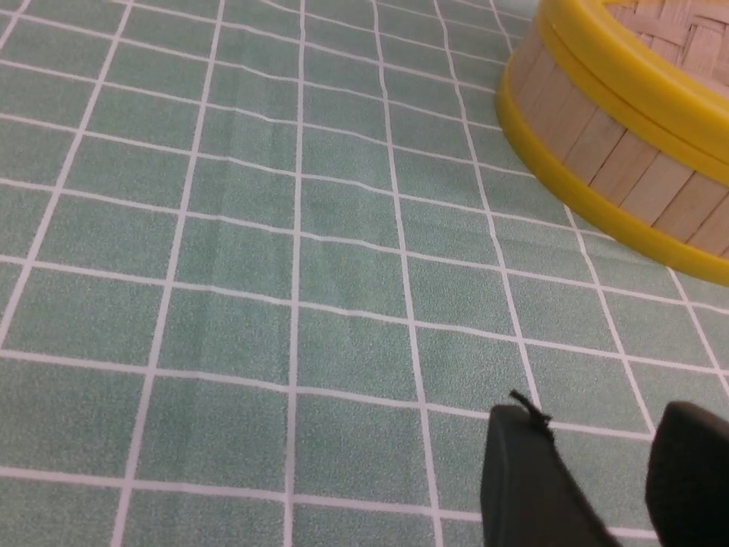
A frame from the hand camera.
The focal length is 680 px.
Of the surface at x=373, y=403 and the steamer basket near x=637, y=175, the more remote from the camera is the steamer basket near x=637, y=175.
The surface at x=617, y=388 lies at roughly 28.2cm from the camera.
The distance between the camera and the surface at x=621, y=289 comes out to 32.8cm.
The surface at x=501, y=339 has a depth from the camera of 28.1cm.
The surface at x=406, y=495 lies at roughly 21.9cm from the camera.
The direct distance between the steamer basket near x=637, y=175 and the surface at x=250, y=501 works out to 24.1cm.
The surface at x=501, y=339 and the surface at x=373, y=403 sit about 6.9cm from each other.
